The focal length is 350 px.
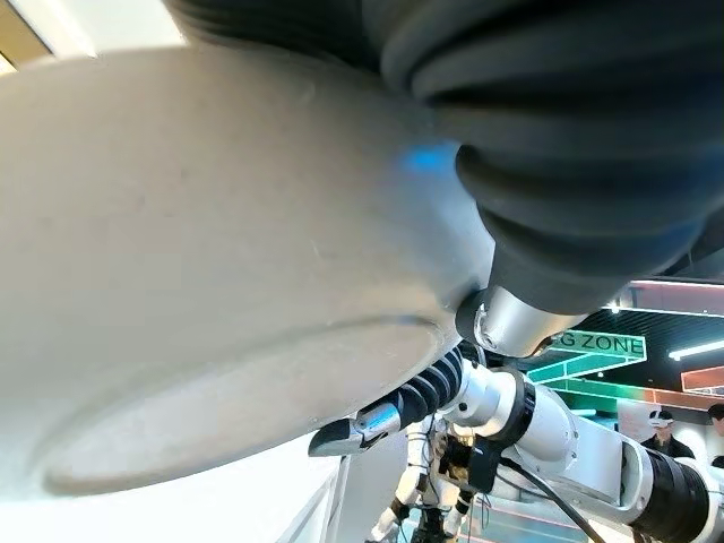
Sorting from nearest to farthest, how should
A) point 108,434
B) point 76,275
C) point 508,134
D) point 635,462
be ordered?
point 508,134 < point 76,275 < point 108,434 < point 635,462

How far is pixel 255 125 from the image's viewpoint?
3.32 inches

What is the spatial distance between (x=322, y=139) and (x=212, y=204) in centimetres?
3.2

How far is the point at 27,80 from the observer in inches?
2.63

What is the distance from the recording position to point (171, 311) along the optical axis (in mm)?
98

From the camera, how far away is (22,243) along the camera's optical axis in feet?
0.257

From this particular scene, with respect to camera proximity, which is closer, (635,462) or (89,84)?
(89,84)

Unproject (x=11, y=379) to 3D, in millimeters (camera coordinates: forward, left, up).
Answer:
(94, 95, -23)

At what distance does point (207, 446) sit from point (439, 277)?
149 mm

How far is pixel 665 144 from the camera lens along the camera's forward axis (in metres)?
0.054

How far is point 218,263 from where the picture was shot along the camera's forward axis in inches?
3.79

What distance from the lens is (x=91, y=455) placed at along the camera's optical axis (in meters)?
0.145

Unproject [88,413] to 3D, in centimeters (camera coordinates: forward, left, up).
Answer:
(11.3, 9.0, -3.9)

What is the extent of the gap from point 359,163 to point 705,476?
366 millimetres

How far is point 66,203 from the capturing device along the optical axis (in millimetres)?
78

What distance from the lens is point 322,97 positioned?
0.285 feet

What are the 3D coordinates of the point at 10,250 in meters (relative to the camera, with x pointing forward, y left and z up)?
(0.078, 0.080, 0.009)

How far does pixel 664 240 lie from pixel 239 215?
96 millimetres

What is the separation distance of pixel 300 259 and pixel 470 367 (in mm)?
230

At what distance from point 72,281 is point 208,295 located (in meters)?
0.030

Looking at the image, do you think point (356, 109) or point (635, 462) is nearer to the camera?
point (356, 109)

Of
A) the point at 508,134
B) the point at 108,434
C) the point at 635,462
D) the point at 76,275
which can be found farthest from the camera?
the point at 635,462
